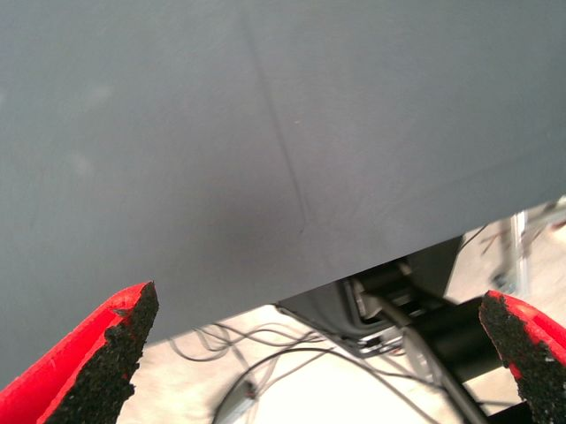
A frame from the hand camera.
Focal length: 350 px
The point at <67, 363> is 10.2 inches above the table.
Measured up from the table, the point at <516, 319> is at 10.3 inches.
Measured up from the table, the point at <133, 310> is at 9.7 inches.
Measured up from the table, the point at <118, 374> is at 10.0 inches.
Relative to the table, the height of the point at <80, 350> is 10.1 inches.
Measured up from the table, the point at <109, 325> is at 9.9 inches.
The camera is 12.7 inches above the table.
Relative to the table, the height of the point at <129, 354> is 9.8 inches.
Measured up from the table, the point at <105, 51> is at 0.0 inches.
